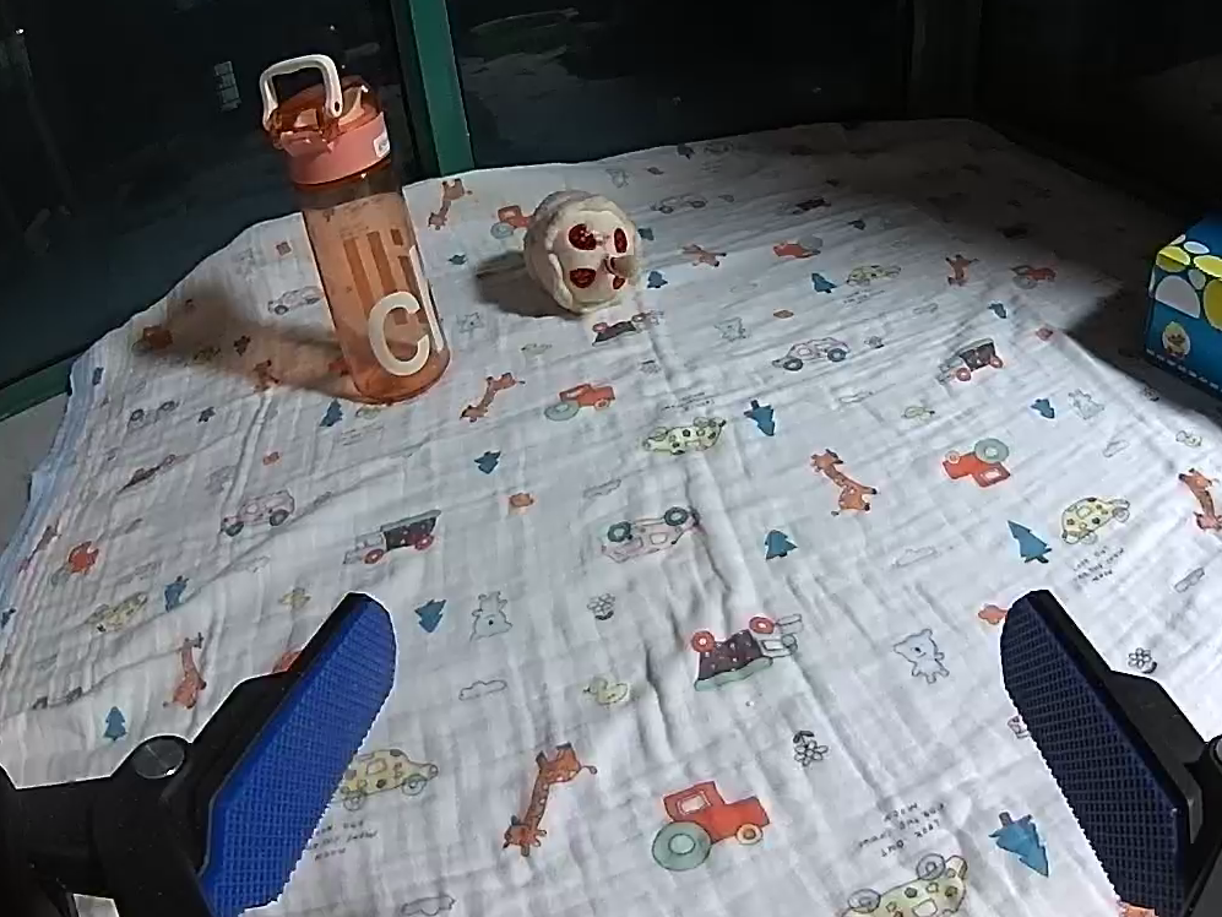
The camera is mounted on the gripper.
measured distance the patterned cloth near (x=646, y=536) to the small round cream toy near (x=581, y=251) ... 23.1 centimetres.
the small round cream toy width estimate ... 9.3 centimetres.
viewer distance to the patterned cloth ... 38.0 centimetres.
